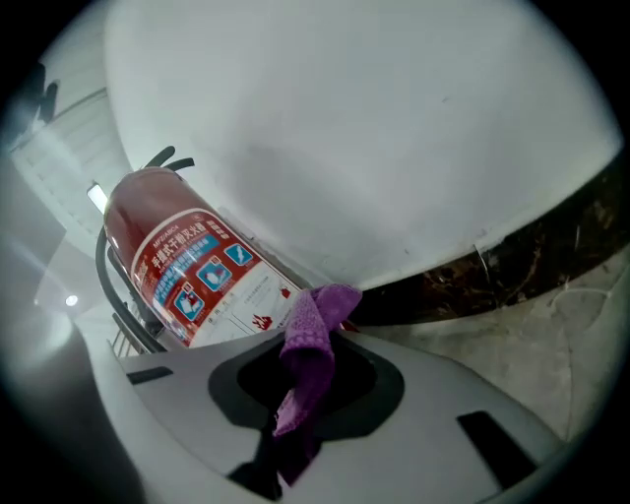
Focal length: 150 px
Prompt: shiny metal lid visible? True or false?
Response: false

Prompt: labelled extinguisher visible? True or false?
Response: true

